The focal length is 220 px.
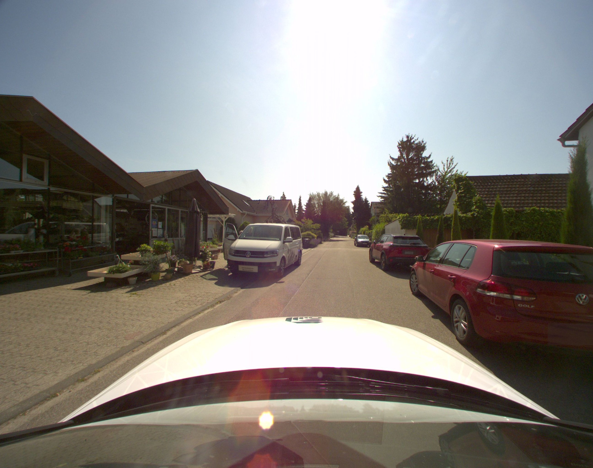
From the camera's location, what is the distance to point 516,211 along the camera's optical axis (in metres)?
12.3

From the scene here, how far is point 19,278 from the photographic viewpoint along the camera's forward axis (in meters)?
6.22

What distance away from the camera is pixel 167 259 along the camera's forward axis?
820cm

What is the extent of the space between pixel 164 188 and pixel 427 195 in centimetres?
3889

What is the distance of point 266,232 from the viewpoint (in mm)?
9535

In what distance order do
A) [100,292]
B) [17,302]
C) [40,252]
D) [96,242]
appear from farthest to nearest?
[96,242], [40,252], [100,292], [17,302]

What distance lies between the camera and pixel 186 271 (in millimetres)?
7577

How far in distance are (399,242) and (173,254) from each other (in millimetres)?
8694

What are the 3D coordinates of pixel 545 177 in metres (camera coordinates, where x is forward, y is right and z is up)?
(14.30, 15.79, 3.52)

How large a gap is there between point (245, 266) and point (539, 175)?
1953 centimetres

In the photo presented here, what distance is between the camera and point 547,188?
1346 cm

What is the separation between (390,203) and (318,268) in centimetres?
3563

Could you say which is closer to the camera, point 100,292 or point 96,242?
point 100,292

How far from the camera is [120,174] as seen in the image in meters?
7.73

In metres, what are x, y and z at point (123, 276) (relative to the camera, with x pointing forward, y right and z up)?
(6.30, -5.03, -1.22)

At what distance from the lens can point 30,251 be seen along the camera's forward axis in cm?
668

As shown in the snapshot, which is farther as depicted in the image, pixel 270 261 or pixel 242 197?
pixel 242 197

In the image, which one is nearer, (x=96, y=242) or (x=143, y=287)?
(x=143, y=287)

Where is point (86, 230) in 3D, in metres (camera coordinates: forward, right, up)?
(8.33, -8.05, 0.07)

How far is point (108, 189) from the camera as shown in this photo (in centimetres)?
873

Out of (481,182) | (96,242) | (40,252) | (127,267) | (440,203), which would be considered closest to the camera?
(127,267)

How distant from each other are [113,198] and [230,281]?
659 cm

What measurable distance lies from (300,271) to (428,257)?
4.64 meters
